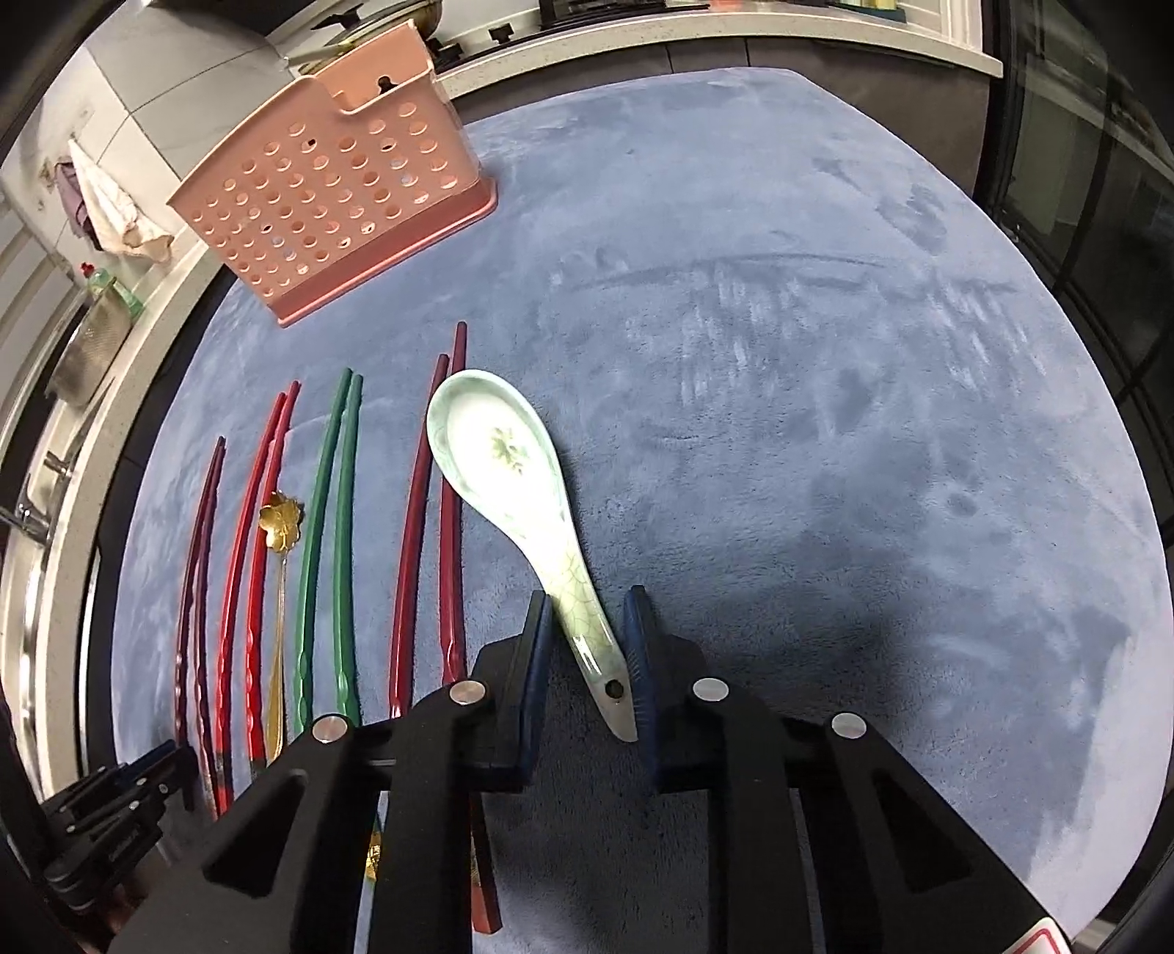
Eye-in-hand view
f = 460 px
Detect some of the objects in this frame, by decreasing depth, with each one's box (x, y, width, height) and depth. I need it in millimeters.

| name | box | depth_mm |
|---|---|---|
| gold flower spoon | [259, 492, 45, 272] | 168 |
| dark red chopstick | [245, 380, 55, 398] | 136 |
| green chopstick | [291, 368, 62, 369] | 133 |
| dark red chopstick | [389, 354, 60, 364] | 131 |
| green chopstick | [333, 374, 29, 353] | 131 |

